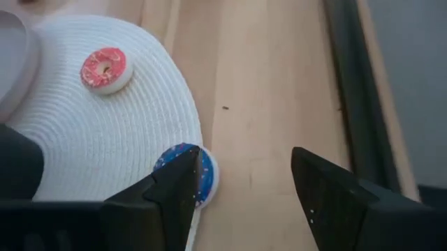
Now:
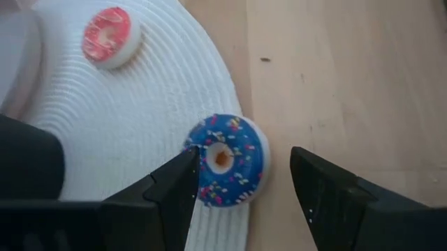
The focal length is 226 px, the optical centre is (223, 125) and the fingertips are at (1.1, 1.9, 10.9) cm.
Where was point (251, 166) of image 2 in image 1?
[204, 183]
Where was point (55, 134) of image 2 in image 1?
[38, 143]
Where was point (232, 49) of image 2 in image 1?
[203, 95]
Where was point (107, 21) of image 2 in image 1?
[106, 58]
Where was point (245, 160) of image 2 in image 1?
[201, 178]
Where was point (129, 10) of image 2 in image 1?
[126, 52]
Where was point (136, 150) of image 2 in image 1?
[114, 164]
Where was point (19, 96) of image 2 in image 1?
[10, 104]
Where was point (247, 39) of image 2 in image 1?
[215, 90]
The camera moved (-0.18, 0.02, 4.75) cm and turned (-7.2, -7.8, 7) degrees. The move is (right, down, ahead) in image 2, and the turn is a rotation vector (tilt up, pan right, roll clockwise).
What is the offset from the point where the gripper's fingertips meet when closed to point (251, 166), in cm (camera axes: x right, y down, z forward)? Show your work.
Same point in image 1: (204, 183)
Lens distortion: small, but the shift is too small to rely on once the turn is undone
Estimated depth ≈ 10.8 cm
Right of the camera = (x - centre x) × depth / focal length = (251 - 223) × 10.8 / 226 = 1.3 cm
Down from the camera = (y - centre y) × depth / focal length = (166 - 125) × 10.8 / 226 = 2.0 cm
Offset = (right, down, depth) - fingertips = (1.3, 2.0, 10.8) - (1.1, 1.9, 10.9) = (0.2, 0.1, -0.1) cm
Between the fingers? yes
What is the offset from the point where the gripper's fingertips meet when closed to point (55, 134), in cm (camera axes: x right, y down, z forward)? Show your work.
Same point in image 1: (38, 143)
Lens distortion: small
With the camera's turn undone = (38, 143) rotated by (7.2, 7.8, -7) degrees = (87, 133)
Parallax in x = 87 - 55 = 32 px
Pixels from centre = 87 - 223 = -136 px
Depth = (focal length × move right - pixels from centre × move ahead) / parallax = (226 × (-0.18) - (-136) × 4.75) / 32 = (-40.68 - (-646)) / 32 = 605.32 / 32 = 18.9 cm
Right of the camera ≈ -14.2 cm
Down from the camera ≈ 0.8 cm
Offset = (right, down, depth) - fingertips = (-14.2, 0.8, 18.9) - (1.1, 1.9, 10.9) = (-15.3, -1.1, 8.0) cm
Between the fingers? no
